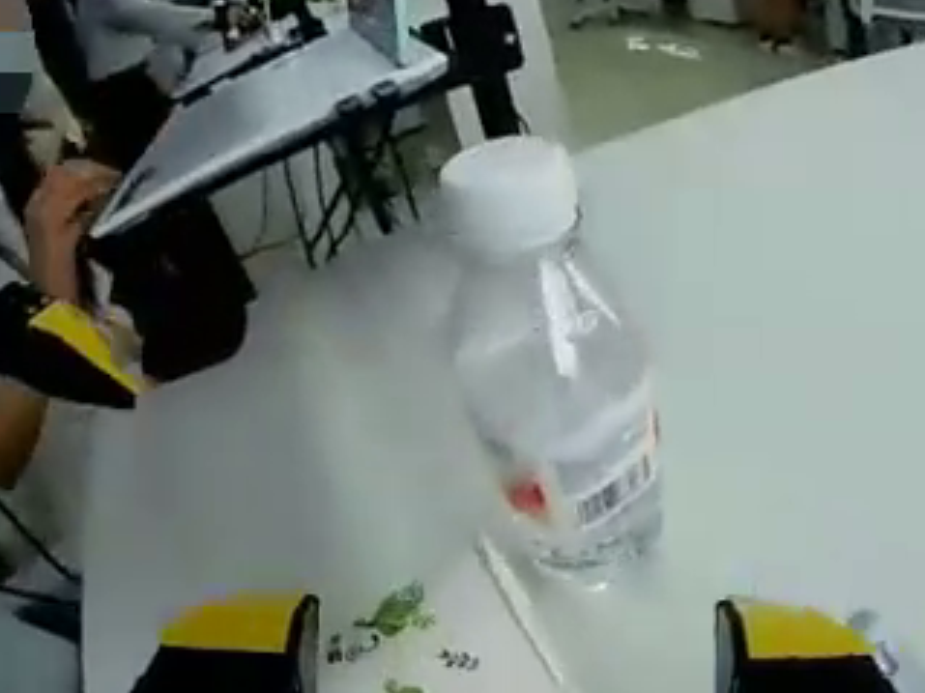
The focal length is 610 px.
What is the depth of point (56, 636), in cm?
24.6
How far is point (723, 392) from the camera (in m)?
0.30
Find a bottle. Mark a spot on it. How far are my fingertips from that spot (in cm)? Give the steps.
Where the fingertips would meet: pixel (561, 586), depth ~ 12.8 cm
Bottle: pixel (549, 349), depth ~ 15.4 cm
Forward = object depth - fingertip depth = 15.4 - 12.8 = 2.6 cm
Right of the fingertips ~ -0.2 cm
Down from the fingertips ~ -5.2 cm
Distance = sqrt(forward**2 + right**2 + down**2) = sqrt(2.6**2 + (-0.2)**2 + (-5.2)**2) = 5.8 cm
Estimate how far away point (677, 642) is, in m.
0.21
